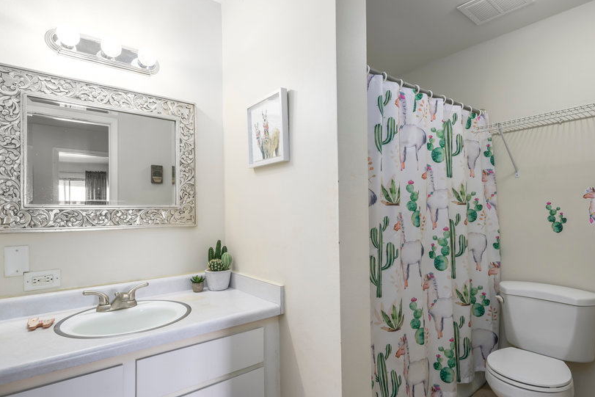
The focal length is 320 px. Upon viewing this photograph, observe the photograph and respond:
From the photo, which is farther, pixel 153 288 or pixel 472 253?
pixel 472 253

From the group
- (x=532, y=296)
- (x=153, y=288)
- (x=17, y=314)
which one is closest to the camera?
(x=17, y=314)

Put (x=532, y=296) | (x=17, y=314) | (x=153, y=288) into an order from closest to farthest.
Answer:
(x=17, y=314) < (x=153, y=288) < (x=532, y=296)

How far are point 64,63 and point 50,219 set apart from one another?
2.29 ft

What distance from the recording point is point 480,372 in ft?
7.23

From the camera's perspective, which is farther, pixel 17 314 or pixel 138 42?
pixel 138 42

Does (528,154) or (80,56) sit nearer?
(80,56)

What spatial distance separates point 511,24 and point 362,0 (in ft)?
4.98

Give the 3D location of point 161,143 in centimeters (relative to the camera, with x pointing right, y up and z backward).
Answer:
(-72, 29, -166)

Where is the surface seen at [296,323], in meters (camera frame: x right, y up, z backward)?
(-0.01, -0.53, -1.34)

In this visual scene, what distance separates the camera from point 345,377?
114cm

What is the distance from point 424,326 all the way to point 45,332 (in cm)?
171

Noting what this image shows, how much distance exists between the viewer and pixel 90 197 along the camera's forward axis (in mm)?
1443

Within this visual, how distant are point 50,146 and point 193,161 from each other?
2.07 ft

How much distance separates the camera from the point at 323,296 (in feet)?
3.94

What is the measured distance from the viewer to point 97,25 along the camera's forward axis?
1.52 m

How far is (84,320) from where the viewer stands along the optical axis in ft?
4.16

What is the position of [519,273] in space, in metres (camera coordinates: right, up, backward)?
(1.51, -0.51, -2.19)

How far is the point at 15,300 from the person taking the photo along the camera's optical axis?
1.25 metres

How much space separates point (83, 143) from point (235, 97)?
776mm

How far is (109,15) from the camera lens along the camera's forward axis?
1.55 m

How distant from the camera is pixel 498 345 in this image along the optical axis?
2.27 m

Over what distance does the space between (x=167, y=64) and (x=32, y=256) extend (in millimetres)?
1119
